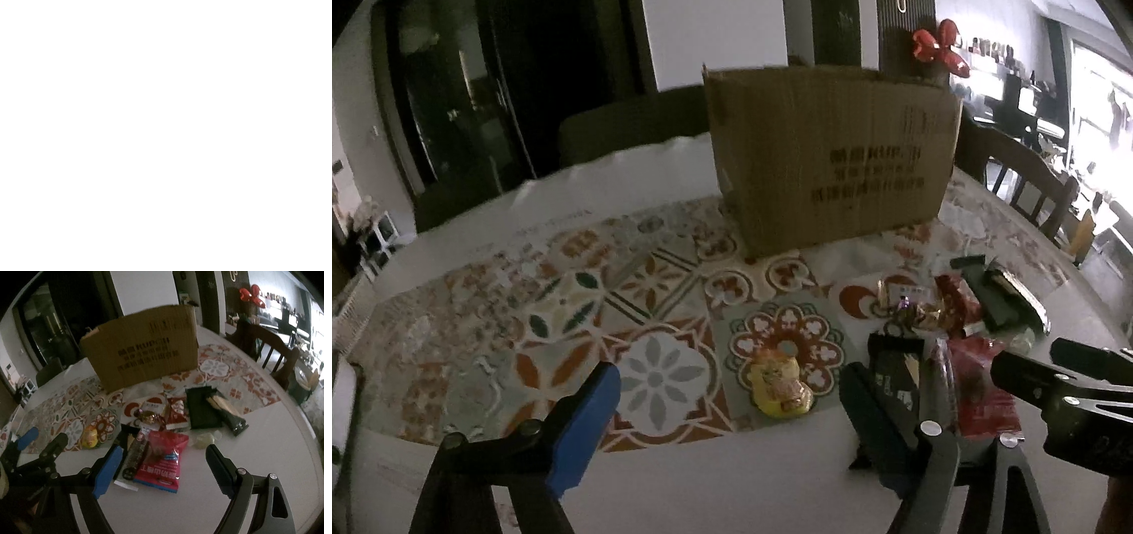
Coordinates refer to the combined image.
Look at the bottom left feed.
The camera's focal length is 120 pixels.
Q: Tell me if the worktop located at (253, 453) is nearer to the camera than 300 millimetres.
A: yes
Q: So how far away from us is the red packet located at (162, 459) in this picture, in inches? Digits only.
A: 6
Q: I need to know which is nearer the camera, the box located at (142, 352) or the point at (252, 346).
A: box located at (142, 352)
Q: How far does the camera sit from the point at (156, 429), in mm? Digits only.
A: 192
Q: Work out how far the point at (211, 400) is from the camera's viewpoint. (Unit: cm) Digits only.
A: 19
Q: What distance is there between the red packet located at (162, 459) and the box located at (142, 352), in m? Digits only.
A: 0.20
